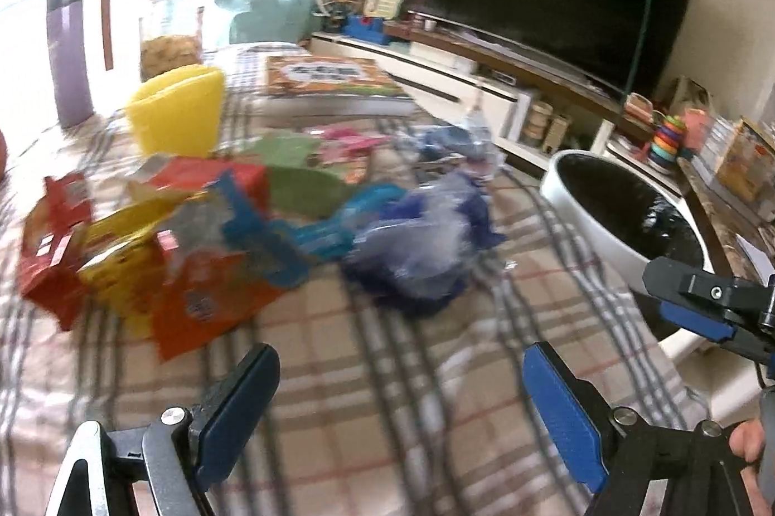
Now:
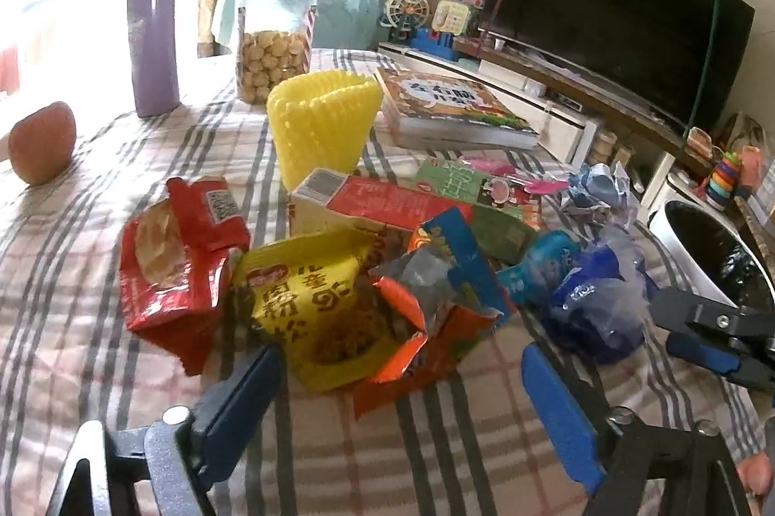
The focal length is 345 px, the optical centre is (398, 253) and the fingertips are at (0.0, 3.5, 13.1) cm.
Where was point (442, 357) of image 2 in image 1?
[225, 304]
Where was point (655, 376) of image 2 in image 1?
[513, 332]
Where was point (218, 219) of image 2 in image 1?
[76, 202]
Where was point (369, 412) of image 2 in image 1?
[178, 356]
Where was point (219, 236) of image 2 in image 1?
[74, 215]
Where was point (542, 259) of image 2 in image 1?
[357, 212]
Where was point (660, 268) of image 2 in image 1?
[533, 218]
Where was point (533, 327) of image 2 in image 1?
[348, 280]
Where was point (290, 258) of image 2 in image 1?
[116, 227]
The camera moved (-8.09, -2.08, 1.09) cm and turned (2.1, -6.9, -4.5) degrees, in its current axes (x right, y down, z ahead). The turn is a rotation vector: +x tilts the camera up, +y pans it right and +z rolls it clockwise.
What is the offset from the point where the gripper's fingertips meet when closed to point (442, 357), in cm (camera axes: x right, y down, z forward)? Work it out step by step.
In image 1: (225, 304)
Lens distortion: too large to triangulate
Estimated depth ≈ 14.0 cm
Right of the camera ≈ 1.9 cm
Down from the camera ≈ 4.4 cm
Offset = (right, down, depth) - fingertips = (1.9, 4.4, 14.0) - (0.0, 3.5, 13.1) = (1.9, 0.9, 0.9) cm
Would the fingertips close on that exact spot? maybe
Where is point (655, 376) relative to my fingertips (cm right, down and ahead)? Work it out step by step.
In image 1: (513, 332)
Lens distortion: too large to triangulate
Estimated depth ≈ 16.1 cm
Right of the camera ≈ 16.2 cm
Down from the camera ≈ 7.7 cm
Offset = (right, down, depth) - fingertips = (16.2, 7.7, 16.1) - (0.0, 3.5, 13.1) = (16.2, 4.2, 3.0) cm
Would the fingertips close on that exact spot? no
